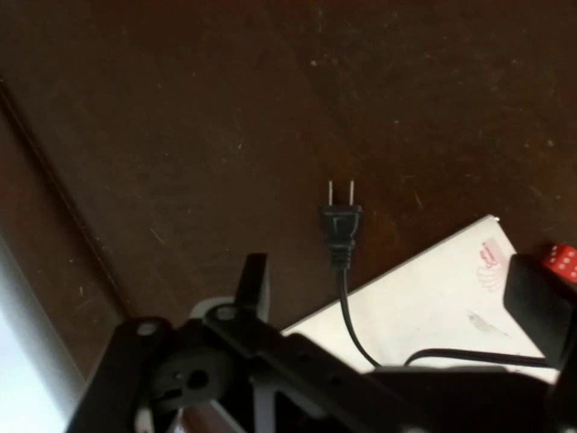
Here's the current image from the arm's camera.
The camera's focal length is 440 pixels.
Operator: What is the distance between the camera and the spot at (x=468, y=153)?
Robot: Approx. 0.247 meters.
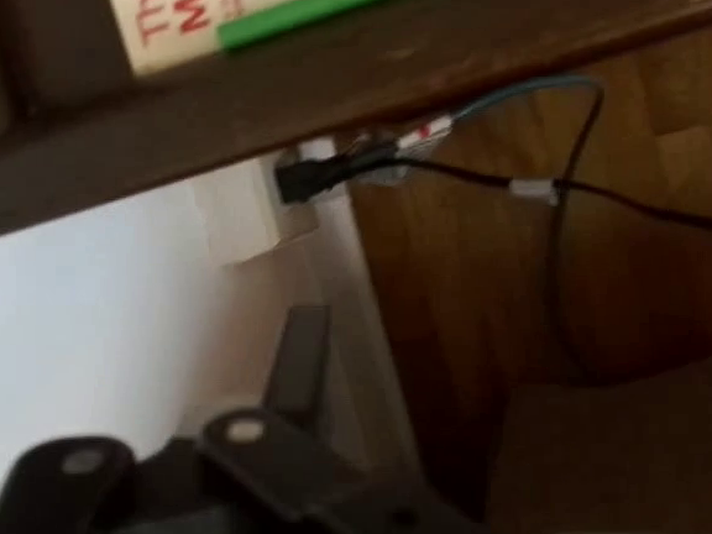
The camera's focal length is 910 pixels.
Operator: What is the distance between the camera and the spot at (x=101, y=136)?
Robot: Approx. 0.257 meters.
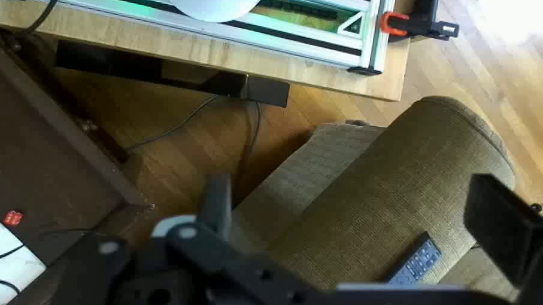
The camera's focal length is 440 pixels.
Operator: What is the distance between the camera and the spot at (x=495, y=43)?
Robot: Approx. 1.495 meters.
